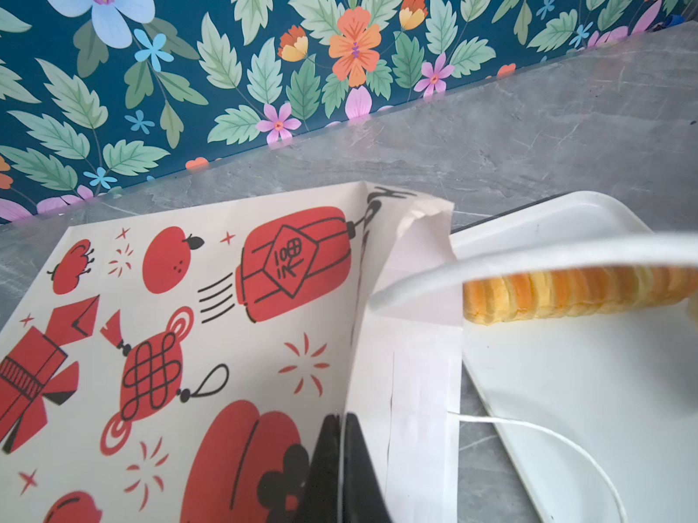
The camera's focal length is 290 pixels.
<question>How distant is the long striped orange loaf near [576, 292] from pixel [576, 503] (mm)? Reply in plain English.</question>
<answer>The vector from pixel [576, 503] to the long striped orange loaf near [576, 292] has a length of 138 mm.</answer>
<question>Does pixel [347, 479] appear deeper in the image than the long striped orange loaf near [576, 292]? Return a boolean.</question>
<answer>false</answer>
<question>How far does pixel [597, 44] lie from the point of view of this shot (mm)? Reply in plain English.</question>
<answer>Along the camera's viewing axis, pixel [597, 44] is 491 mm out.</answer>
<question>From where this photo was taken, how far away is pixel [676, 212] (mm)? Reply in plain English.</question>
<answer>Along the camera's viewing axis, pixel [676, 212] is 306 mm out.</answer>
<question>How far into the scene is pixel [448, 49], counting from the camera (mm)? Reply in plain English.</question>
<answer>Measured from the camera, pixel [448, 49] is 425 mm away.</answer>
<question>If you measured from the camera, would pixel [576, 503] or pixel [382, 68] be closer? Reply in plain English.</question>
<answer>Comparing how far pixel [576, 503] and pixel [382, 68] are from the camera, the nearer is pixel [576, 503].</answer>
